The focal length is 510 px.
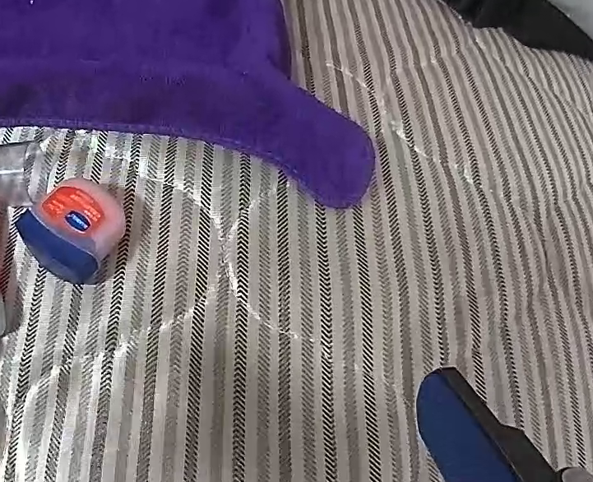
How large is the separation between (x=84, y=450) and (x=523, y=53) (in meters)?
0.325

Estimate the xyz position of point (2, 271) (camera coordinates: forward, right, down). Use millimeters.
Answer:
(177, -116, 13)

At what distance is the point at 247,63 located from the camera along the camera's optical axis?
0.191 meters

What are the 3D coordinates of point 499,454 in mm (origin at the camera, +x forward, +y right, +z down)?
(80, 38, 38)

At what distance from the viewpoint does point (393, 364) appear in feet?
0.617

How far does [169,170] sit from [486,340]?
0.152 metres

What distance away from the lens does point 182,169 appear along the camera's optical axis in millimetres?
209

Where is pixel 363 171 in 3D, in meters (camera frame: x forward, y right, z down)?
(0.202, 0.028, -0.028)

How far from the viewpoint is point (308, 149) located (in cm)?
19.9

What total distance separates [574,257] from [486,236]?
5.4 cm

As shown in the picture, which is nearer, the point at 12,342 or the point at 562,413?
the point at 12,342

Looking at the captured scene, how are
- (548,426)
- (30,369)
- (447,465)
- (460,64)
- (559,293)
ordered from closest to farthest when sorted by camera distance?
(447,465), (30,369), (548,426), (559,293), (460,64)

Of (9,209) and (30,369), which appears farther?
(9,209)

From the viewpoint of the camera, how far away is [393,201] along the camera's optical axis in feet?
0.722

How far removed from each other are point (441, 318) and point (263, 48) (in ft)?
0.433

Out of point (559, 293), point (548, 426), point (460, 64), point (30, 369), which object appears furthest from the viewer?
point (460, 64)

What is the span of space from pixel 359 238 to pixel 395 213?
0.073 ft

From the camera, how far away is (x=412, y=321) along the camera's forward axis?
0.197 meters

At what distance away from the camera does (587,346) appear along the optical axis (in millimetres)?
206

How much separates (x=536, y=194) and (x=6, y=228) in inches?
9.84

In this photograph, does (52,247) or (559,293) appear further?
(559,293)

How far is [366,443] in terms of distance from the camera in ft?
0.567

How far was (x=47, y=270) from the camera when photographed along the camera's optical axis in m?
0.181
